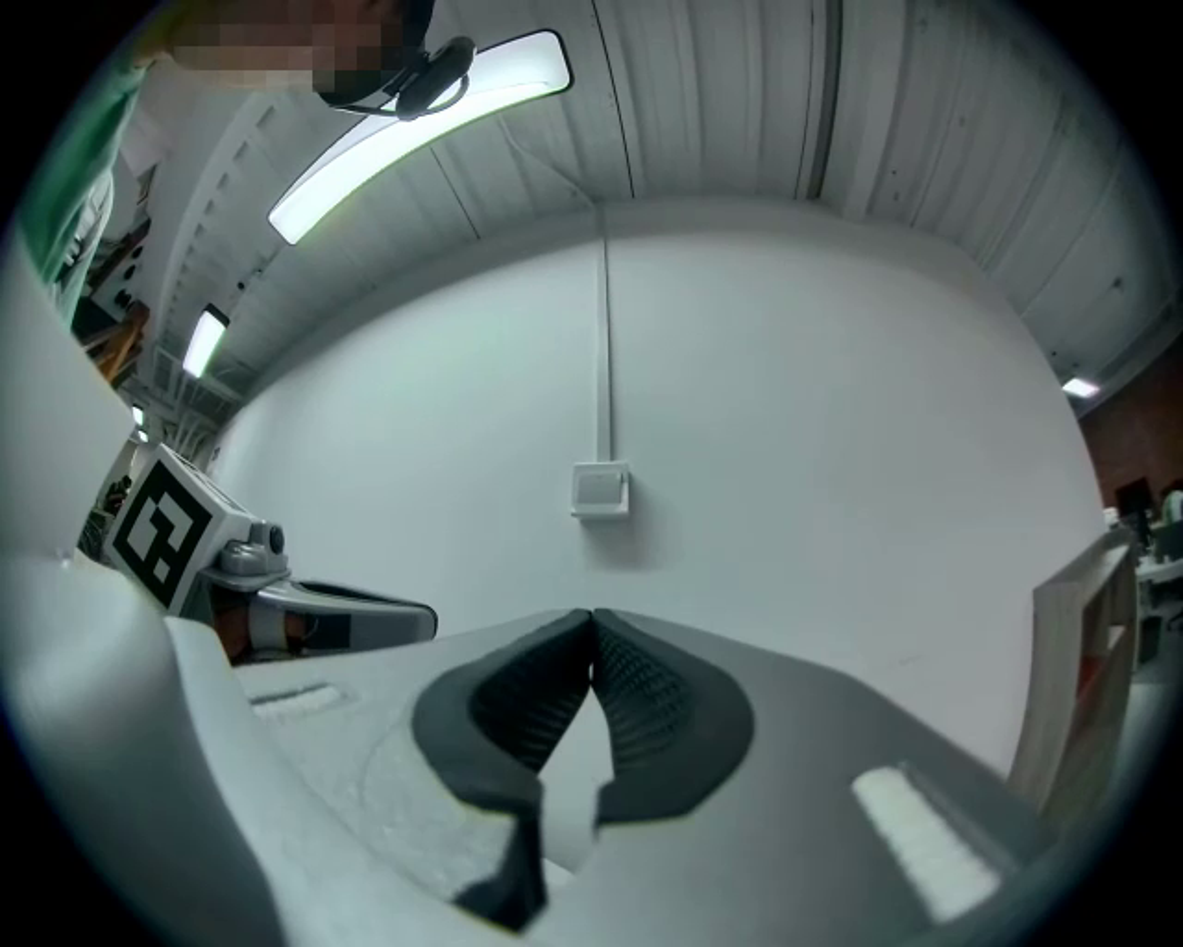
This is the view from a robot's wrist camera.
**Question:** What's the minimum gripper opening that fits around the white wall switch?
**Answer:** 8.7 cm

